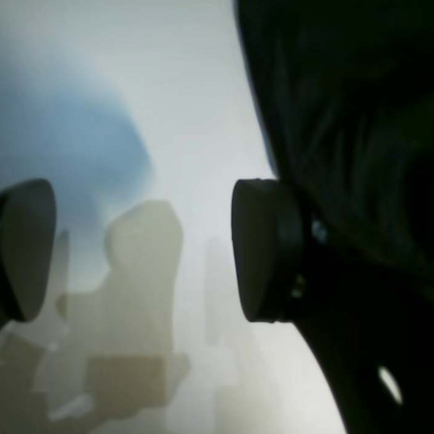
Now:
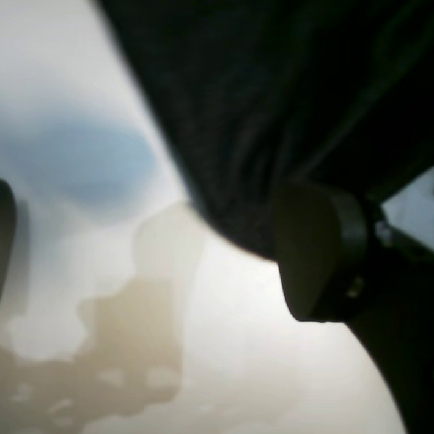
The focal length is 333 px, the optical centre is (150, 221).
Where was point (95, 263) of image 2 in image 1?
[277, 380]
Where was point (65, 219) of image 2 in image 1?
[267, 334]
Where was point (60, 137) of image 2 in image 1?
hidden
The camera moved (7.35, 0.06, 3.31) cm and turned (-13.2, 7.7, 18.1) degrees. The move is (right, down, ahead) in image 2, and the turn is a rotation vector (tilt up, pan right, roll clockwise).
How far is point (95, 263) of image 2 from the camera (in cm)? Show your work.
Same point in image 1: (277, 380)
Lens distortion: small
With the camera's turn undone = (277, 380) rotated by (13.2, -7.7, -18.1) degrees = (249, 255)
Shift in x = 249 - 95 = 154 px
Pixels from centre = 249 - 150 = 99 px
Depth = (focal length × move right - pixels from centre × move ahead) / shift = (333 × 7.35 - 99 × 3.31) / 154 = (2447.55 - 327.69) / 154 = 2119.86 / 154 = 13.8 cm
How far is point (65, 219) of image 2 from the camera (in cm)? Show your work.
Same point in image 1: (267, 334)
Lens distortion: small
With the camera's turn undone = (267, 334) rotated by (13.2, -7.7, -18.1) degrees = (231, 220)
Shift in x = 231 - 65 = 166 px
Pixels from centre = 231 - 150 = 81 px
Depth = (focal length × move right - pixels from centre × move ahead) / shift = (333 × 7.35 - 81 × 3.31) / 166 = (2447.55 - 268.11) / 166 = 2179.44 / 166 = 13.1 cm
